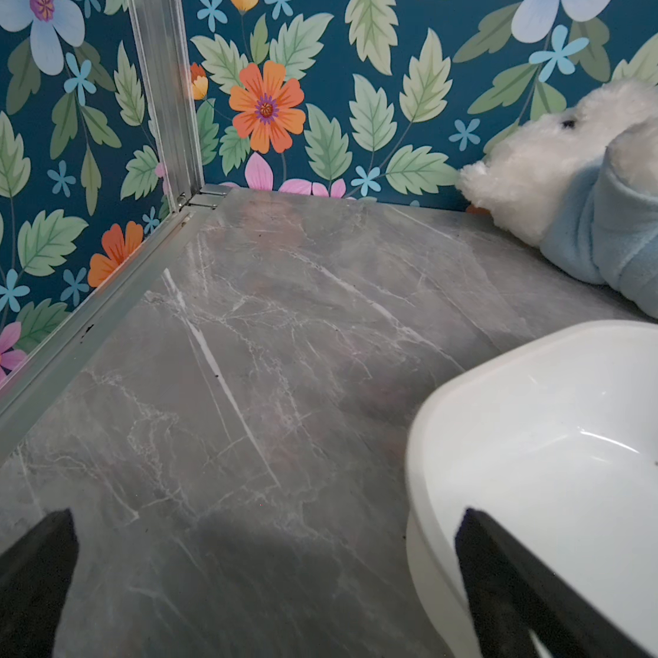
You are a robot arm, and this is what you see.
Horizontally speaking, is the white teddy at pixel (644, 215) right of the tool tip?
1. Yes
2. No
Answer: 1. Yes
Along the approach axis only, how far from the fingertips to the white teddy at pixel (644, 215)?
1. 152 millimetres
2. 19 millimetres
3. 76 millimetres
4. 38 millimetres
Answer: 1. 152 millimetres
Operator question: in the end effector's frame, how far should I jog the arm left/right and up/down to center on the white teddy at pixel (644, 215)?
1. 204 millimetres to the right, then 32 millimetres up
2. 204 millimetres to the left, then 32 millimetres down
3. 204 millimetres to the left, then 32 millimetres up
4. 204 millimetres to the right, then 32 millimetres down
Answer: 1. 204 millimetres to the right, then 32 millimetres up
